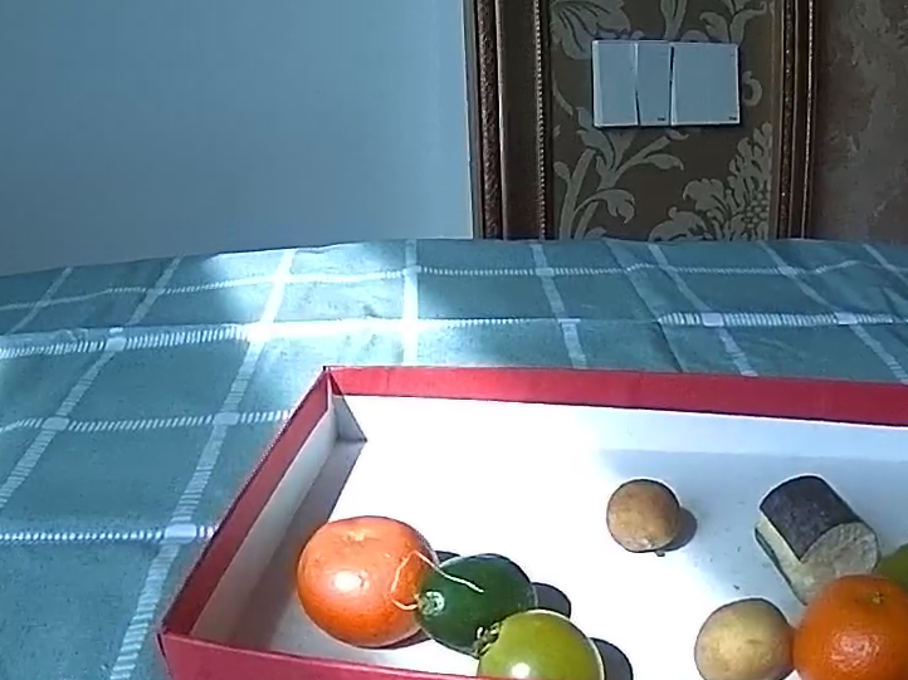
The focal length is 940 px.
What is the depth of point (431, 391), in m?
0.407
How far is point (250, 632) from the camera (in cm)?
30.6
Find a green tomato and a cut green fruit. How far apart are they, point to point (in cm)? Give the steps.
Green tomato: pixel (538, 646), depth ≈ 24.8 cm
Cut green fruit: pixel (469, 596), depth ≈ 26.8 cm
Difference across the image ≈ 2.1 cm
Depth difference = 26.8 - 24.8 = 2.0 cm
Total distance = √(difference across the image² + depth difference²) = √(2.1² + 2.0²) = 2.9 cm
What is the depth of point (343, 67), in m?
0.846
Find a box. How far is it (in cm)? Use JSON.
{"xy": [497, 459], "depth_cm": 39.5}
